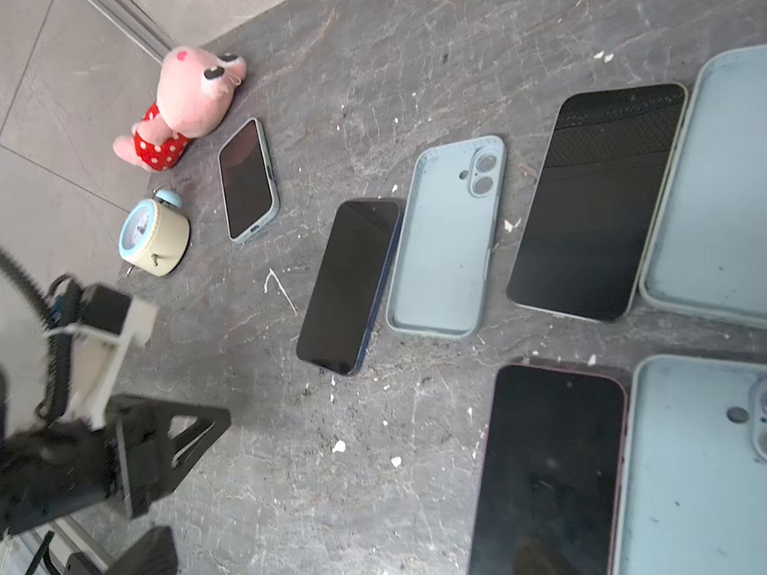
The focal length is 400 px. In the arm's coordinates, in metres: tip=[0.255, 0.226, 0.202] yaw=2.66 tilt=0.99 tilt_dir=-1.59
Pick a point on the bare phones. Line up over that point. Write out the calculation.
Bare phones: at (545, 487)
Spot straight below the gripper: (511, 510)
Offset right in the picture ~ 0.021 m
Offset up in the picture ~ 0.012 m
Picture right, in the arm's axes = (cos(yaw), sin(yaw)) = (cos(2.66), sin(2.66)) = (-0.886, 0.463)
Picture up, in the arm's axes = (-sin(yaw), cos(yaw)) = (-0.463, -0.886)
Move = offset right * picture right + offset up * picture up = 0.021 * (-0.886, 0.463) + 0.012 * (-0.463, -0.886) = (-0.024, -0.001) m
Goal = tip + move = (0.255, 0.226) + (-0.024, -0.001) = (0.231, 0.225) m
Distance to move = sqrt((-0.024)**2 + (-0.001)**2) = 0.024 m
Lined up to begin with (within 0.02 m)? 0.024 >= 0.02, so no
